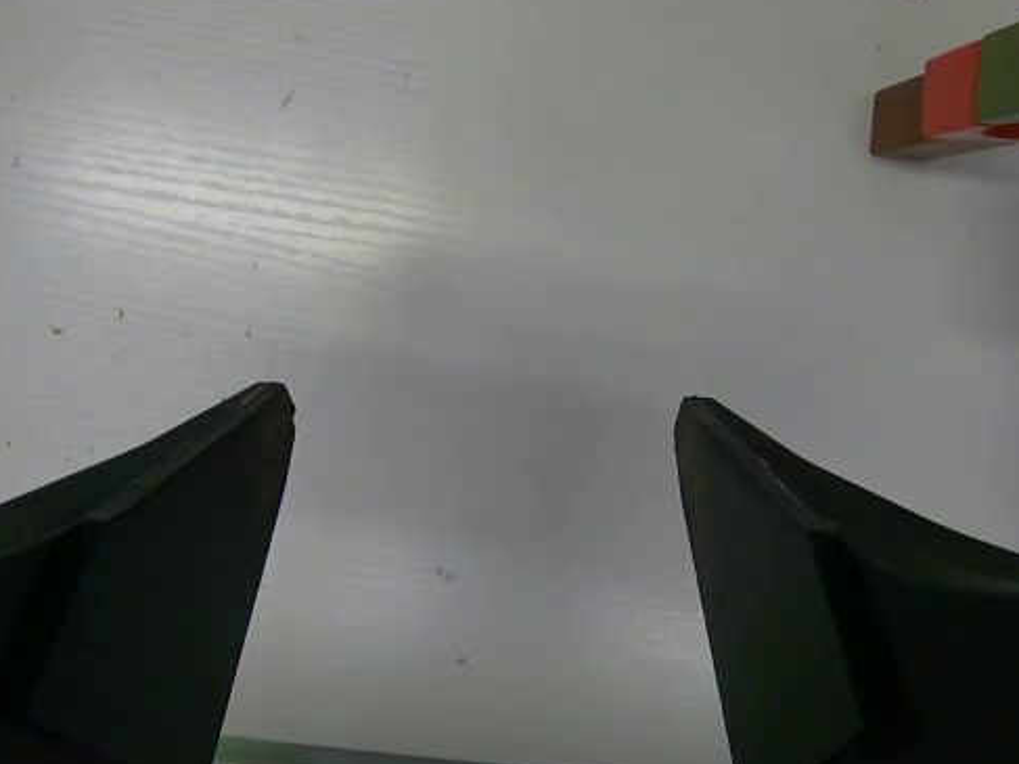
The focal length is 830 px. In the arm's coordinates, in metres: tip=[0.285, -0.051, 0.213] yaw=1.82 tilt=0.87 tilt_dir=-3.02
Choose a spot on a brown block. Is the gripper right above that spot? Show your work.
Brown block: at (900, 122)
Going straight down, the gripper lands at: (429, 345)
Gap right in the picture ~ 0.198 m
Gap up in the picture ~ 0.095 m
Picture right, in the arm's axes = (cos(yaw), sin(yaw)) = (cos(1.82), sin(1.82)) = (-0.247, 0.969)
Picture up, in the arm's axes = (-sin(yaw), cos(yaw)) = (-0.969, -0.247)
Move = gap right * picture right + gap up * picture up = 0.198 * (-0.247, 0.969) + 0.095 * (-0.969, -0.247) = (-0.141, 0.168) m
Target = tip + move = (0.285, -0.051) + (-0.141, 0.168) = (0.144, 0.117) m
Length of the move = sqrt((-0.141)**2 + 0.168**2) = 0.219 m
Lined up (within 0.02 m)? 0.219 >= 0.02, so no
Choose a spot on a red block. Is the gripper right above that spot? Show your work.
Red block: at (955, 84)
Going straight down, the gripper lands at: (429, 345)
Gap right in the picture ~ 0.186 m
Gap up in the picture ~ 0.098 m
Picture right, in the arm's axes = (cos(yaw), sin(yaw)) = (cos(1.82), sin(1.82)) = (-0.247, 0.969)
Picture up, in the arm's axes = (-sin(yaw), cos(yaw)) = (-0.969, -0.247)
Move = gap right * picture right + gap up * picture up = 0.186 * (-0.247, 0.969) + 0.098 * (-0.969, -0.247) = (-0.141, 0.156) m
Target = tip + move = (0.285, -0.051) + (-0.141, 0.156) = (0.144, 0.105) m
Length of the move = sqrt((-0.141)**2 + 0.156**2) = 0.210 m
Lined up (within 0.02 m)? 0.210 >= 0.02, so no
